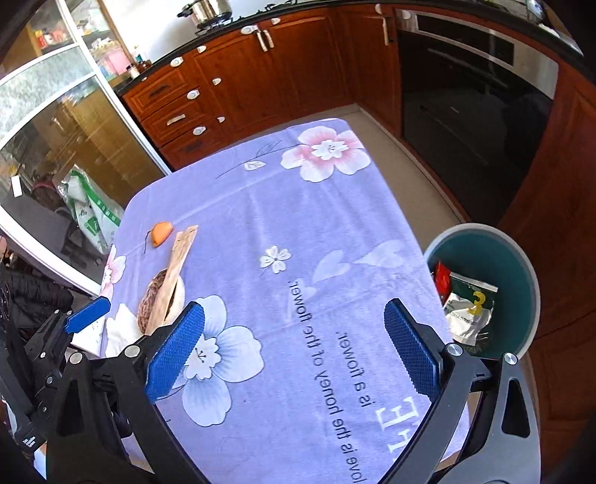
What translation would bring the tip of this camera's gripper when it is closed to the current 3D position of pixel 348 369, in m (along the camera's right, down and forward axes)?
(0.052, 0.092, 0.068)

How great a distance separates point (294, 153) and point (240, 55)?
37.38 inches

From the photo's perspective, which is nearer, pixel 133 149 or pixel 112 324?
pixel 112 324

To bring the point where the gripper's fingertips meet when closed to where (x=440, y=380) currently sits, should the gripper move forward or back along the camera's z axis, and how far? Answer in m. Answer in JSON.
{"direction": "back", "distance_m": 0.075}

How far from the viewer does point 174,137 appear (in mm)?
1136

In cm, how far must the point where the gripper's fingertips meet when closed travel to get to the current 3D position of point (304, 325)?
11.9

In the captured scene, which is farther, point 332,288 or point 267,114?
point 267,114

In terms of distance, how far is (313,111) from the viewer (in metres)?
1.229

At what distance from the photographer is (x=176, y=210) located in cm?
40.8

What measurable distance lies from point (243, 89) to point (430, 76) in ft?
3.074

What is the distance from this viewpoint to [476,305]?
0.295 m

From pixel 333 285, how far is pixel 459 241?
23.8 cm

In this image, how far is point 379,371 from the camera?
187 mm

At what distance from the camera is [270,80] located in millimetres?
1023

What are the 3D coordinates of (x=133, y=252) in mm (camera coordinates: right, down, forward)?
(-328, 26, 383)

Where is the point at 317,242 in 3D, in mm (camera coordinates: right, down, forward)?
(28, 4, 285)

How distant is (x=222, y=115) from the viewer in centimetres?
112.0

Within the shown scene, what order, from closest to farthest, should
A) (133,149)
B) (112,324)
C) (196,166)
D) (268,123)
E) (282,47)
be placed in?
(112,324)
(196,166)
(282,47)
(133,149)
(268,123)

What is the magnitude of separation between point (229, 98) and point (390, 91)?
829 mm

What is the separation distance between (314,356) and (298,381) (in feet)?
0.103

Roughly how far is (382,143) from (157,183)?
40.73 inches

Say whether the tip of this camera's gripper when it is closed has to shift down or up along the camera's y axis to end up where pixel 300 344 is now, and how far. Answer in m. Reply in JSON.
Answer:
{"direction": "down", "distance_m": 0.074}

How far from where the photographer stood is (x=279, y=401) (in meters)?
0.193

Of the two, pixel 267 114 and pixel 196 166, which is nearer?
pixel 196 166

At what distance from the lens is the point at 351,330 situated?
0.715ft

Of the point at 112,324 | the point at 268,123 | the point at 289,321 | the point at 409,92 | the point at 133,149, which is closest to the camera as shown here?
the point at 289,321

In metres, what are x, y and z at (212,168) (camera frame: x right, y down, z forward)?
(-0.175, -0.152, 0.450)
